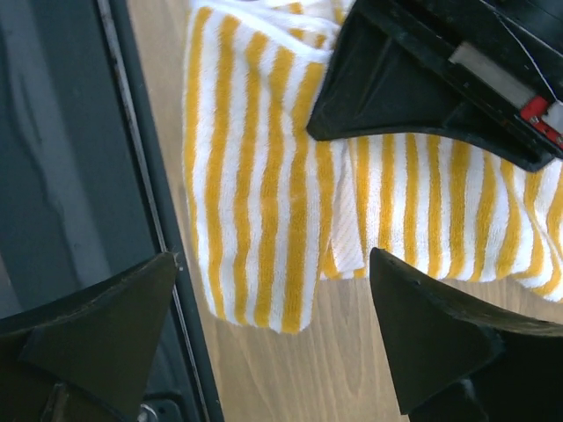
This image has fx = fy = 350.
Query: How far off is the striped towel located at [255, 193] from whoever took this picture? I need it in cm.
Result: around 21.7 cm
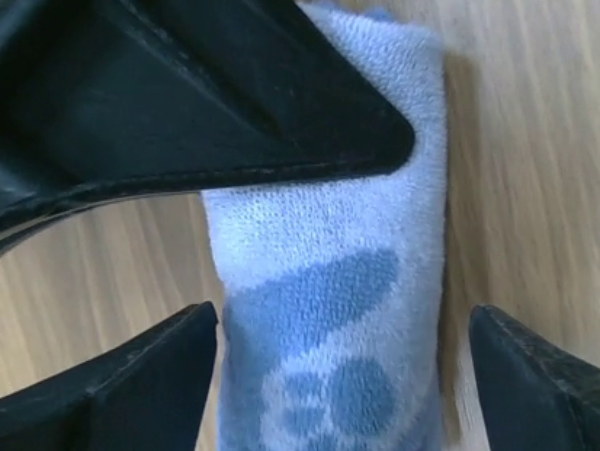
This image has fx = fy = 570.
Query: How far off is the blue towel located at [331, 376] from whoever took this picture? I need it in cm.
Result: around 13.7 cm
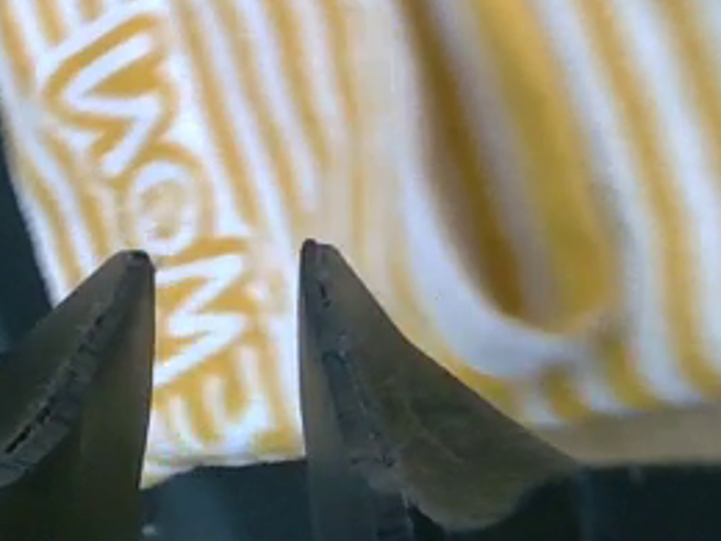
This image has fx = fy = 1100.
Query: How far off is the point at [173, 43] from whoever took this picture? I need it in cm.
Result: around 28.7 cm
